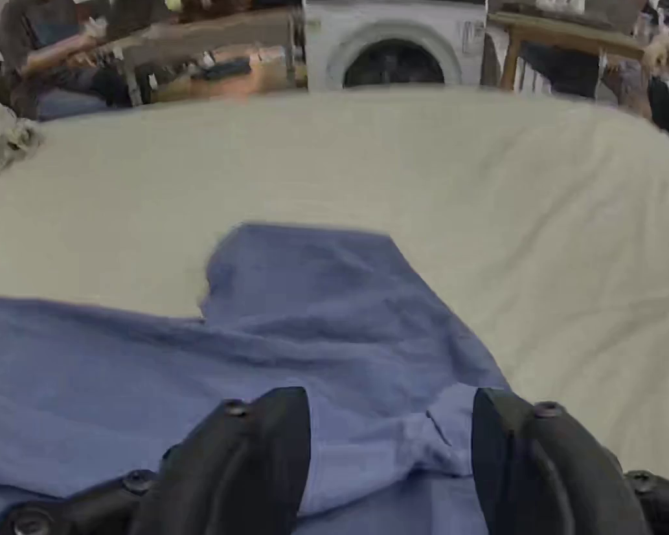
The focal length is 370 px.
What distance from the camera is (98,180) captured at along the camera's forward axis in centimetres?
50.6

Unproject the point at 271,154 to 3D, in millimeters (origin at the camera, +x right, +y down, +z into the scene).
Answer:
(-94, -161, 512)

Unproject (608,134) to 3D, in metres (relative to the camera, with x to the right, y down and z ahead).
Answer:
(0.512, -0.245, 0.530)

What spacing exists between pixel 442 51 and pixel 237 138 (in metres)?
0.808

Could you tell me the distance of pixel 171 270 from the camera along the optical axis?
336 millimetres

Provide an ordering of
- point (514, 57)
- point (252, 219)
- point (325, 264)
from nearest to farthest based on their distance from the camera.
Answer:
point (325, 264)
point (252, 219)
point (514, 57)

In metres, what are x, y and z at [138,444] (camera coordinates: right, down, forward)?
(-0.133, 0.118, 0.208)

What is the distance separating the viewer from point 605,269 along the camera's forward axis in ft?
0.935

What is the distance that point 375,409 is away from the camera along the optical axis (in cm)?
21.7

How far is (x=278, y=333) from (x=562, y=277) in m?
0.244

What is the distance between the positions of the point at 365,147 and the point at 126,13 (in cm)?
124.8

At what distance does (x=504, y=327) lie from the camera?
0.841 ft

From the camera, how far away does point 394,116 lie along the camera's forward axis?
24.01 inches

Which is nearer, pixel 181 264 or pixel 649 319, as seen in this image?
pixel 649 319

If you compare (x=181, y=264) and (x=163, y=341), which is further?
(x=181, y=264)

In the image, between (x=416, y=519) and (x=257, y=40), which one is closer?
(x=416, y=519)

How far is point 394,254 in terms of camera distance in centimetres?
30.3

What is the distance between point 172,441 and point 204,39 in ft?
4.270

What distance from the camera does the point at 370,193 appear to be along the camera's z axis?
0.410 meters

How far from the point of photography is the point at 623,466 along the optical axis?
0.161 metres

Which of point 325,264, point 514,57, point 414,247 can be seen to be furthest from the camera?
point 514,57

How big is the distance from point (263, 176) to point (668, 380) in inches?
19.01

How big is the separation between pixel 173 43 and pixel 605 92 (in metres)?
2.284
